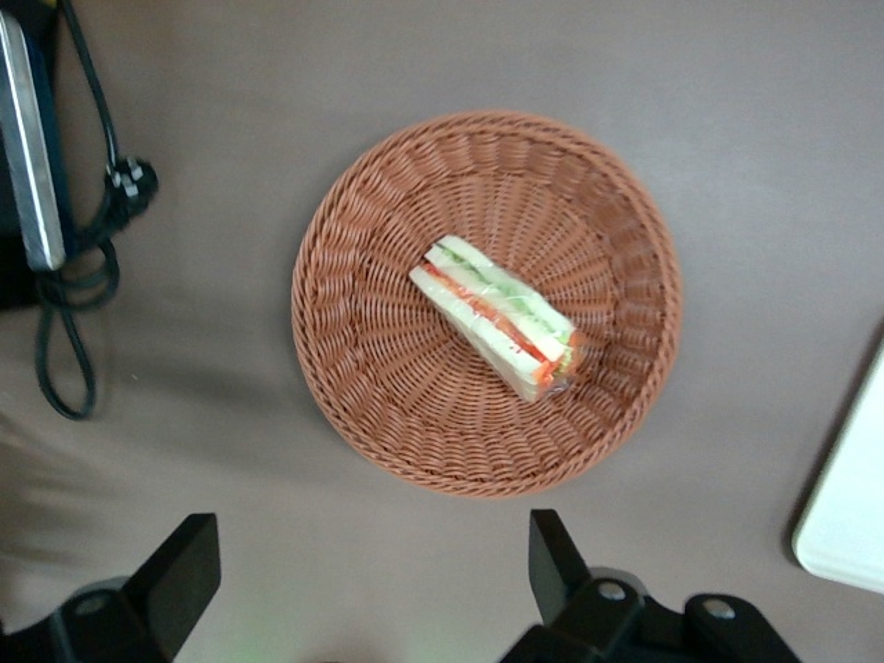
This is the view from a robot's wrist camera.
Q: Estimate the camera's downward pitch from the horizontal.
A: 79 degrees
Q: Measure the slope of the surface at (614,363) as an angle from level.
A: 57 degrees
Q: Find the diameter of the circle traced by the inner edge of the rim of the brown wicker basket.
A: 0.273 meters
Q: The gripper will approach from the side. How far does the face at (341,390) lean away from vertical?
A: 25 degrees
